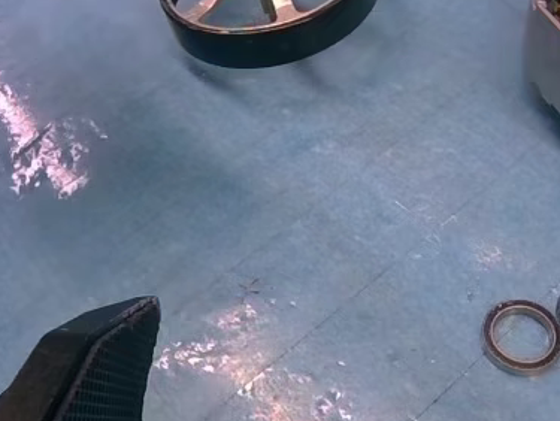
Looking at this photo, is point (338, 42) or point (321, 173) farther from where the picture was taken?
point (338, 42)
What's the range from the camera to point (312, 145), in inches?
7.9 inches
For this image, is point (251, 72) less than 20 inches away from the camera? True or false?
true
